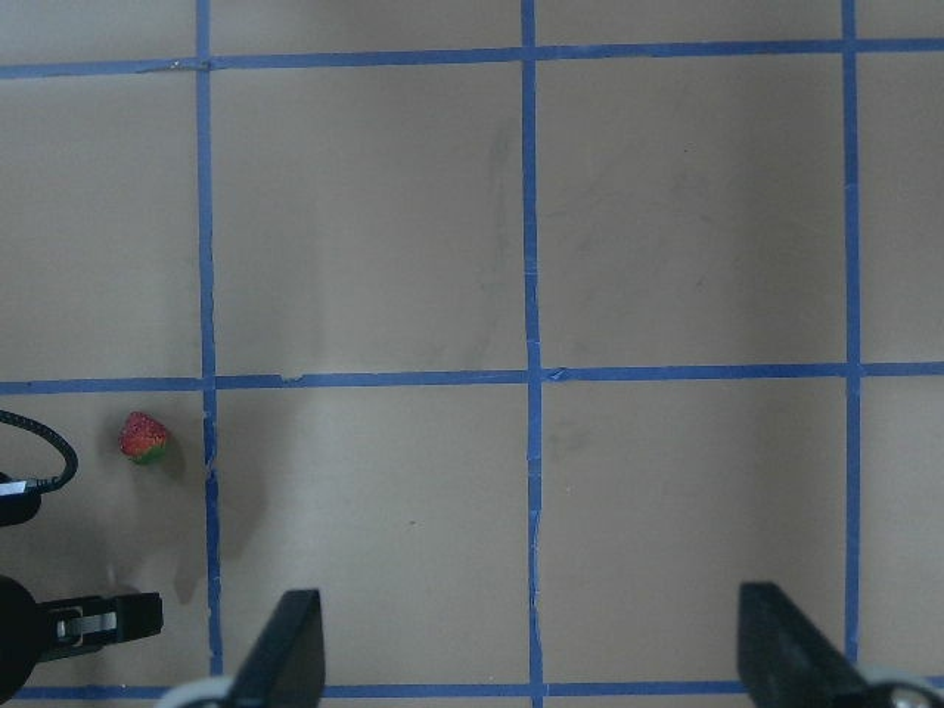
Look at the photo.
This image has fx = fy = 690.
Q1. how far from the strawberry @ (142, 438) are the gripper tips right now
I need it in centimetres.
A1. It measures 41.0 cm.

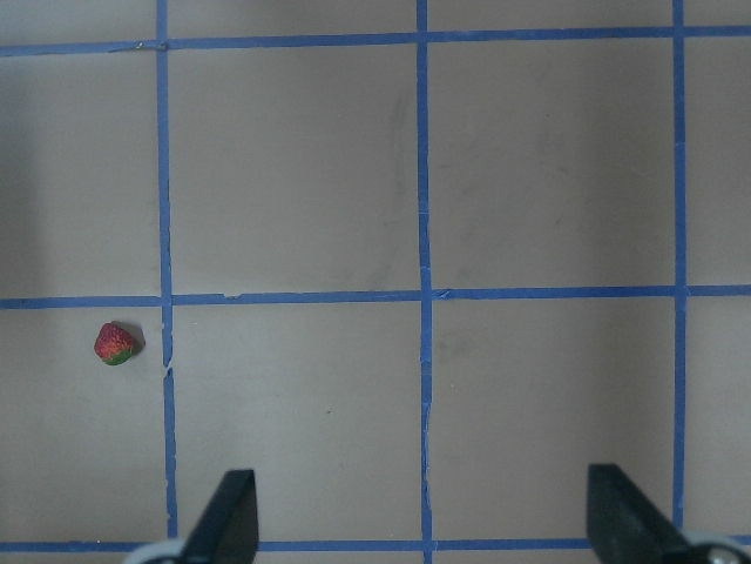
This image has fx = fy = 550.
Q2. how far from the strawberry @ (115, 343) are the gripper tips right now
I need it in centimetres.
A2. It measures 40.8 cm.

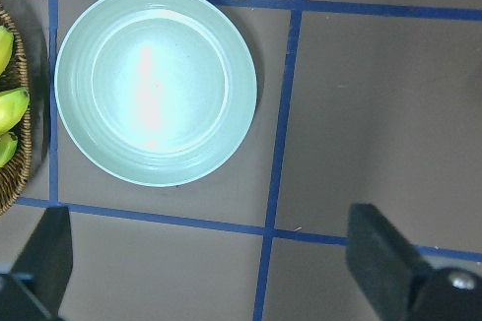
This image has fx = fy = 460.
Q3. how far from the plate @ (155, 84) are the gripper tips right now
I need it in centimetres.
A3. It measures 30.4 cm.

